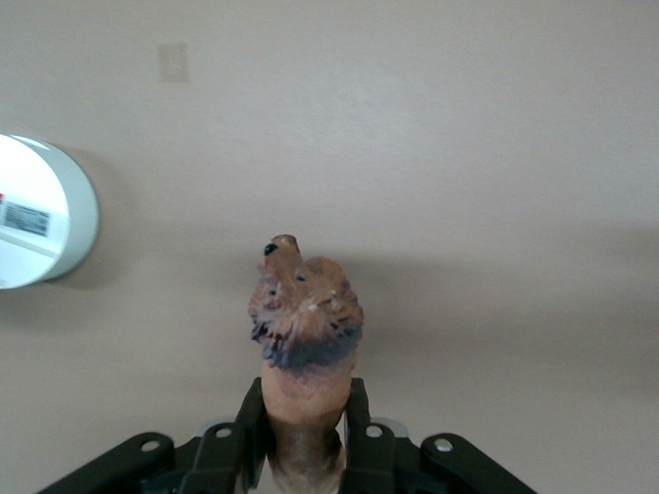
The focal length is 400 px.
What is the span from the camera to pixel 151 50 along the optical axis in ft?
1.01

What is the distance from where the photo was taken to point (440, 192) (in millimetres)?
316

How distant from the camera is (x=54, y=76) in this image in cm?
31.1

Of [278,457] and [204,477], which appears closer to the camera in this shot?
[204,477]

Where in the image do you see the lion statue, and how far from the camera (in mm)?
(304,318), 100 mm

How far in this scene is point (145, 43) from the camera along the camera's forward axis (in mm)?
306

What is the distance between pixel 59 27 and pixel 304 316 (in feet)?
1.14

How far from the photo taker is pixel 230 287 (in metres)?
0.33

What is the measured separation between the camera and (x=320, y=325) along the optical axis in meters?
0.10

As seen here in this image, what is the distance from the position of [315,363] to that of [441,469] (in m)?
0.04

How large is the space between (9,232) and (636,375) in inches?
20.42

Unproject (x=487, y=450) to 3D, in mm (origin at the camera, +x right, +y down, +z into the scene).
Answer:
(136, 175, 349)

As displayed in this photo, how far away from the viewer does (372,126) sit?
1.018 feet

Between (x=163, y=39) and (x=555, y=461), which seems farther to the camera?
(x=555, y=461)

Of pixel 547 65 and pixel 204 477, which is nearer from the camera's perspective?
pixel 204 477

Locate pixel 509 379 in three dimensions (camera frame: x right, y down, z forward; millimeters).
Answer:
(150, 109, 338)

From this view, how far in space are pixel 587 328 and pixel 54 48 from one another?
1.587 feet

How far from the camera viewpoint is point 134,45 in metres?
0.31
